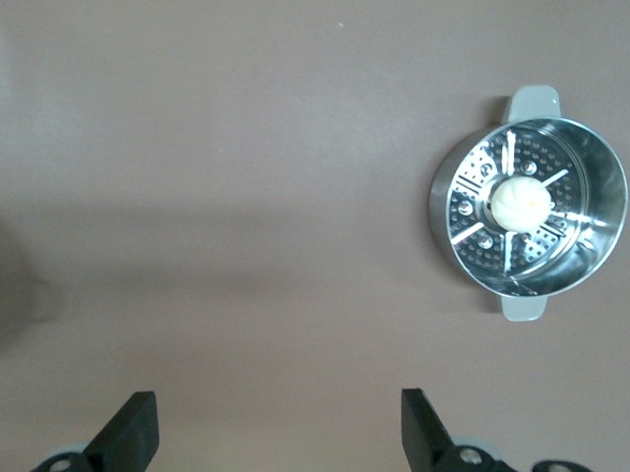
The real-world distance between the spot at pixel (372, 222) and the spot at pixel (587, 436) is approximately 51.2 cm.
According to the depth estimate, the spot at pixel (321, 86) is 58.0 cm from the camera.
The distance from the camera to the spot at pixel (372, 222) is 61.3 cm.
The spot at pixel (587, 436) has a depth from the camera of 68.1 cm.
